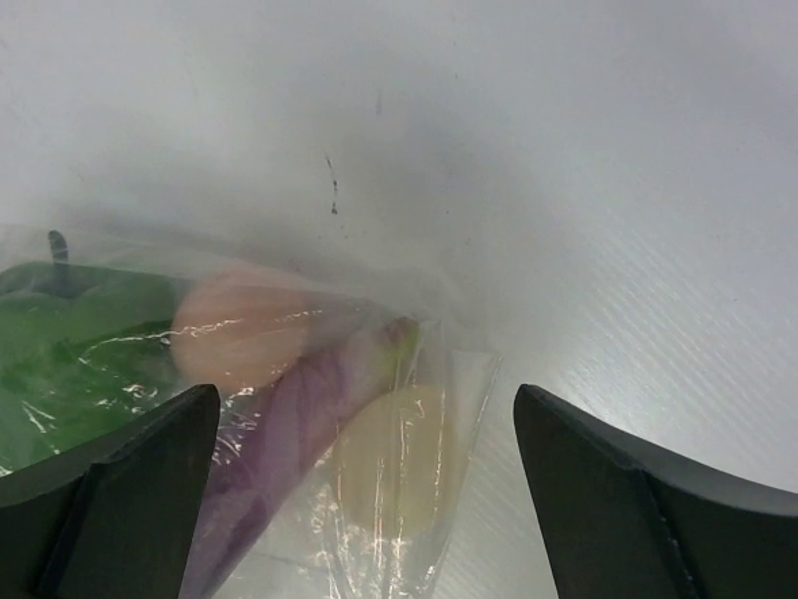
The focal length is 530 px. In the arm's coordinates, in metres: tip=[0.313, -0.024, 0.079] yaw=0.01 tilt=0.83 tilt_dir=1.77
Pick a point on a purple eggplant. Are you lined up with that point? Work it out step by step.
Purple eggplant: at (271, 445)
Going straight down, the gripper lands at: (398, 369)
Offset right in the picture ≈ -0.042 m
Offset up in the picture ≈ -0.025 m
Picture right, in the arm's axes = (cos(yaw), sin(yaw)) = (cos(0.01), sin(0.01)) = (1.000, 0.010)
Picture up, in the arm's axes = (-sin(yaw), cos(yaw)) = (-0.010, 1.000)
Move = offset right × picture right + offset up × picture up = -0.042 × (1.000, 0.010) + (-0.025) × (-0.010, 1.000) = (-0.042, -0.025) m
Target = tip + move = (0.313, -0.024) + (-0.042, -0.025) = (0.271, -0.049) m
Length of the move = √((-0.042)² + (-0.025)²) = 0.049 m
Lined up (within 0.02 m)? 0.049 ≥ 0.02, so no
